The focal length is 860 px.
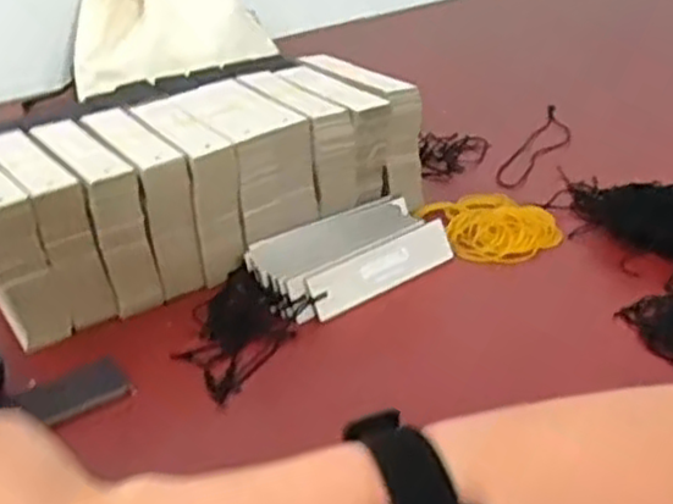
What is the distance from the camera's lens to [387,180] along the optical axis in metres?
0.710

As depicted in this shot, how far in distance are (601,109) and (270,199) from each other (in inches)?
21.33

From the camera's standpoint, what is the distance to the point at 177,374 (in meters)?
0.551

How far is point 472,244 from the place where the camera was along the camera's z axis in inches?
26.46

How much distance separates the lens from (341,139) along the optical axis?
25.81 inches

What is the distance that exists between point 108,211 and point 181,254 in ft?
0.216

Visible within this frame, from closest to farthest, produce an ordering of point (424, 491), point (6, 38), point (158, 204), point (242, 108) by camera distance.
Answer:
point (424, 491) → point (158, 204) → point (242, 108) → point (6, 38)

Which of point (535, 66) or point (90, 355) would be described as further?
point (535, 66)

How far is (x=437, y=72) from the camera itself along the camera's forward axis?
1.148m

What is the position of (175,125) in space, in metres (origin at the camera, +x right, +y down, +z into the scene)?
(-0.122, -0.096, 0.650)

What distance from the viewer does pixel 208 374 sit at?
1.806ft

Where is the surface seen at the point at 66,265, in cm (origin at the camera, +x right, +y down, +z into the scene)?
(-18.4, 0.9, 58.7)

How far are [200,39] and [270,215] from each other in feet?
1.440

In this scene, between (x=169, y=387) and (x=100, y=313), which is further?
(x=100, y=313)

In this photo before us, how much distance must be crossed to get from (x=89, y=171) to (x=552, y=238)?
354 mm

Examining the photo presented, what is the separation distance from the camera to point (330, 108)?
2.195 ft

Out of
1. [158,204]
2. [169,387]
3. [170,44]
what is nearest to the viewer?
[169,387]

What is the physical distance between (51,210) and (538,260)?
36.0 cm

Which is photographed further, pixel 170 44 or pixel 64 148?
pixel 170 44

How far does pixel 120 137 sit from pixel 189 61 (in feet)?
1.306

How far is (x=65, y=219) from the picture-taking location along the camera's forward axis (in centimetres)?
57.5

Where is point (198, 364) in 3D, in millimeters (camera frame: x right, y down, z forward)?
(-90, 73, 562)

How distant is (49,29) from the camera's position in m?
1.427
